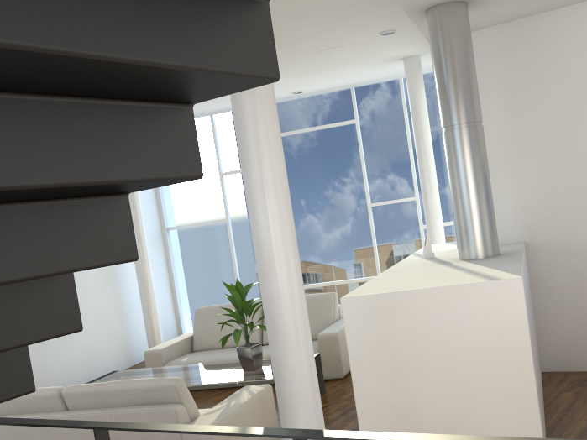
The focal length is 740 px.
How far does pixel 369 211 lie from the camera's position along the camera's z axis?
7.56m

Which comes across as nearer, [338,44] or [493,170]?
[493,170]

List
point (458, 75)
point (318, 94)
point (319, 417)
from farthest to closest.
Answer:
1. point (318, 94)
2. point (458, 75)
3. point (319, 417)

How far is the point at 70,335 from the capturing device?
645 cm

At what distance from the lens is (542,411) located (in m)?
3.32

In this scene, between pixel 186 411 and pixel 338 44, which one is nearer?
pixel 186 411

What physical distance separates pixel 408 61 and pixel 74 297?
4891 millimetres

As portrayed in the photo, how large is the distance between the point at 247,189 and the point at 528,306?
156cm

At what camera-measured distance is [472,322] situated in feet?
9.70

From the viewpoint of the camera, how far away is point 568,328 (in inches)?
179

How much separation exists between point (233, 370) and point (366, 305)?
1943 millimetres

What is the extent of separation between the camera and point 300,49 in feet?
18.1

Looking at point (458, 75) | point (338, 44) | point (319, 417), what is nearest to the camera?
point (319, 417)

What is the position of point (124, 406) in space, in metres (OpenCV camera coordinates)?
(-0.79, 0.87, 3.47)

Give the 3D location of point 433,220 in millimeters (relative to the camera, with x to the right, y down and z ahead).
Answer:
(1201, 4, 6344)

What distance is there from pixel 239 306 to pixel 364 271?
313 cm

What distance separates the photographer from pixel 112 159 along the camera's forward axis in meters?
1.49

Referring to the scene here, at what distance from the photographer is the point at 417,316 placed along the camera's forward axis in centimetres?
302

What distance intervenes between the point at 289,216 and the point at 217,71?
1118 mm

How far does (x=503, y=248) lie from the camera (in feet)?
14.4

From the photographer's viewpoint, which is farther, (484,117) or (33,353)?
(33,353)

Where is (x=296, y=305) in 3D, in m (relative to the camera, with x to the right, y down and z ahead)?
(0.01, 0.28, 2.46)

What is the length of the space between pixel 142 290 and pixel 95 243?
221 inches
